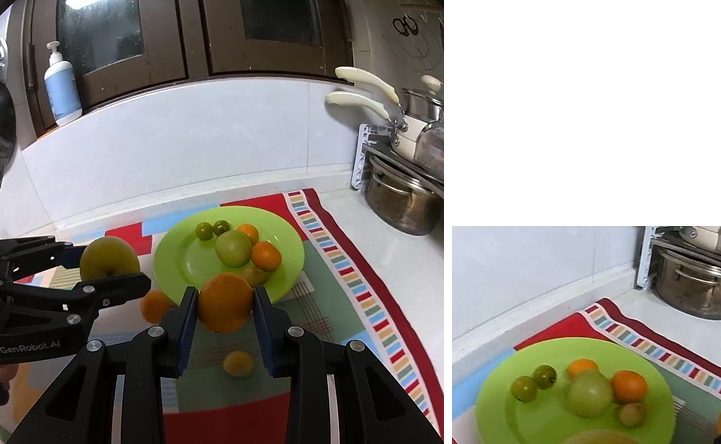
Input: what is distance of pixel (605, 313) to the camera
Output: 44.1 cm
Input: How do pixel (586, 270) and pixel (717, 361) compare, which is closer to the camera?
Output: Pixel (717, 361)
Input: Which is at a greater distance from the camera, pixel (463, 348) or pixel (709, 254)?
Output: Pixel (709, 254)
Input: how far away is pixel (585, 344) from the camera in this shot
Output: 35.7 cm
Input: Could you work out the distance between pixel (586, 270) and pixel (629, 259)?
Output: 13.8 cm
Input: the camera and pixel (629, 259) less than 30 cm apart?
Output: No
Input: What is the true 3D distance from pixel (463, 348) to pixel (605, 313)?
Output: 23.8 cm
